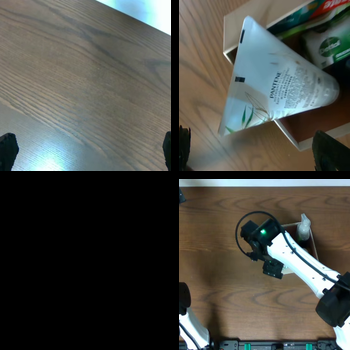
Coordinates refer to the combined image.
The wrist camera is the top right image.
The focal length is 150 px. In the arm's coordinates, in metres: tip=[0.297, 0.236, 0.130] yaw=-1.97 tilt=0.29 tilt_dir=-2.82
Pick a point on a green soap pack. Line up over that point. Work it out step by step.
Green soap pack: pixel (338, 40)
Spot straight below the gripper: (246, 120)
Error right in the picture ≈ 0.127 m
Error up in the picture ≈ 0.017 m
Picture right, in the arm's axes = (cos(yaw), sin(yaw)) = (cos(-1.97), sin(-1.97)) = (-0.389, -0.921)
Picture up, in the arm's axes = (-sin(yaw), cos(yaw)) = (0.921, -0.389)
Move = error right * picture right + error up * picture up = 0.127 * (-0.389, -0.921) + 0.017 * (0.921, -0.389) = (-0.034, -0.124) m
Target = tip + move = (0.297, 0.236) + (-0.034, -0.124) = (0.263, 0.112) m
Length of the move = sqrt((-0.034)^2 + (-0.124)^2) = 0.129 m
Lined up already (within 0.02 m)? 0.129 >= 0.02, so no
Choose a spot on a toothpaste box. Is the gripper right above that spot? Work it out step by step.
Toothpaste box: pixel (308, 11)
Spot straight below the gripper: (246, 120)
Error right in the picture ≈ 0.091 m
Error up in the picture ≈ 0.046 m
Picture right, in the arm's axes = (cos(yaw), sin(yaw)) = (cos(-1.97), sin(-1.97)) = (-0.389, -0.921)
Picture up, in the arm's axes = (-sin(yaw), cos(yaw)) = (0.921, -0.389)
Move = error right * picture right + error up * picture up = 0.091 * (-0.389, -0.921) + 0.046 * (0.921, -0.389) = (0.007, -0.102) m
Target = tip + move = (0.297, 0.236) + (0.007, -0.102) = (0.304, 0.134) m
Length of the move = sqrt(0.007^2 + (-0.102)^2) = 0.102 m
Lined up (within 0.02 m)? 0.102 >= 0.02, so no
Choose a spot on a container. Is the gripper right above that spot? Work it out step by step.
Container: pixel (338, 133)
Spot straight below the gripper: (246, 120)
Error right in the picture ≈ 0.134 m
Error up in the picture ≈ -0.096 m
Picture right, in the arm's axes = (cos(yaw), sin(yaw)) = (cos(-1.97), sin(-1.97)) = (-0.389, -0.921)
Picture up, in the arm's axes = (-sin(yaw), cos(yaw)) = (0.921, -0.389)
Move = error right * picture right + error up * picture up = 0.134 * (-0.389, -0.921) + (-0.096) * (0.921, -0.389) = (-0.141, -0.086) m
Target = tip + move = (0.297, 0.236) + (-0.141, -0.086) = (0.156, 0.150) m
Length of the move = sqrt((-0.141)^2 + (-0.086)^2) = 0.165 m
Lined up (within 0.02 m)? 0.165 >= 0.02, so no
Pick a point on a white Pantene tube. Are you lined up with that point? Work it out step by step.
White Pantene tube: pixel (276, 90)
Spot straight below the gripper: (246, 120)
Error right in the picture ≈ 0.026 m
Error up in the picture ≈ 0.010 m
Picture right, in the arm's axes = (cos(yaw), sin(yaw)) = (cos(-1.97), sin(-1.97)) = (-0.389, -0.921)
Picture up, in the arm's axes = (-sin(yaw), cos(yaw)) = (0.921, -0.389)
Move = error right * picture right + error up * picture up = 0.026 * (-0.389, -0.921) + 0.010 * (0.921, -0.389) = (-0.001, -0.028) m
Target = tip + move = (0.297, 0.236) + (-0.001, -0.028) = (0.296, 0.208) m
Length of the move = sqrt((-0.001)^2 + (-0.028)^2) = 0.028 m
Lined up (within 0.02 m)? 0.028 >= 0.02, so no
